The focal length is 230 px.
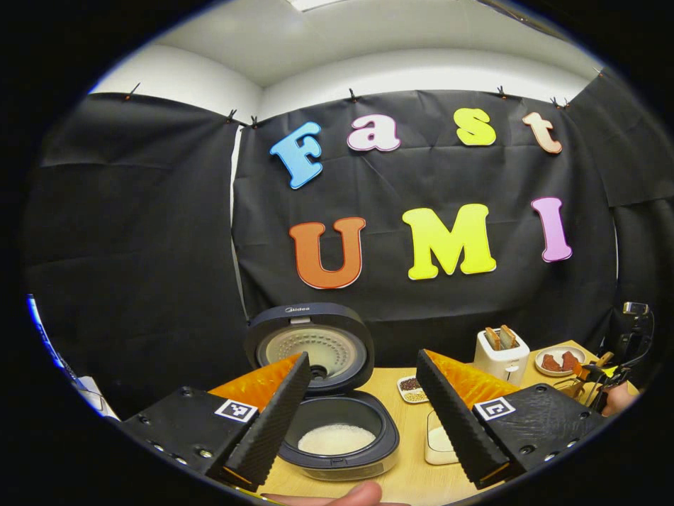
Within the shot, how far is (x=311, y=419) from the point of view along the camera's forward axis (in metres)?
0.338

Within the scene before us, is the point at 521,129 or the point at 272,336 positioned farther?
the point at 521,129

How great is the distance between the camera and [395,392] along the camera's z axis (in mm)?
513

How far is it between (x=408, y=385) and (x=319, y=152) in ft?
3.386

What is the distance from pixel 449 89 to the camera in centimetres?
71.7

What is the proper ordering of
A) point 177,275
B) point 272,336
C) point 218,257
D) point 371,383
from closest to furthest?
point 272,336 < point 371,383 < point 177,275 < point 218,257

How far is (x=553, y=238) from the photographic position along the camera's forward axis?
55.6 centimetres

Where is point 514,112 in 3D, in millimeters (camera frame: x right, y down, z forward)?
(762, -741, 588)

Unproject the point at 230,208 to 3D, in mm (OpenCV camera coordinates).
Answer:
(-518, -240, 991)

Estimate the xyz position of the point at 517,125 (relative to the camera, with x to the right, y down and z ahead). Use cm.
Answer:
(75.1, -64.9, 59.5)

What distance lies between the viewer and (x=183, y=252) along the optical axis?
2.431ft

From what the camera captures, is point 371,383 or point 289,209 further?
point 289,209

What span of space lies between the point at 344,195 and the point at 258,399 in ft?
2.800

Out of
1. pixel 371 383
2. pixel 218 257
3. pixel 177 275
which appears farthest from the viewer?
pixel 218 257

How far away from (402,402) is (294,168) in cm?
104.0

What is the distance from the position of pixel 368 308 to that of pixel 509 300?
53.2 centimetres

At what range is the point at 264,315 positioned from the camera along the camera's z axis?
1.075 ft

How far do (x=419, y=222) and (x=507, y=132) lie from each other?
2.101ft

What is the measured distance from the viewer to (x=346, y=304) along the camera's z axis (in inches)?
32.53

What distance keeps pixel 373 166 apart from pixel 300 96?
79.6 cm

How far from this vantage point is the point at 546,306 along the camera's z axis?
0.574 metres

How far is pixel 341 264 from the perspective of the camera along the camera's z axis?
0.856 m
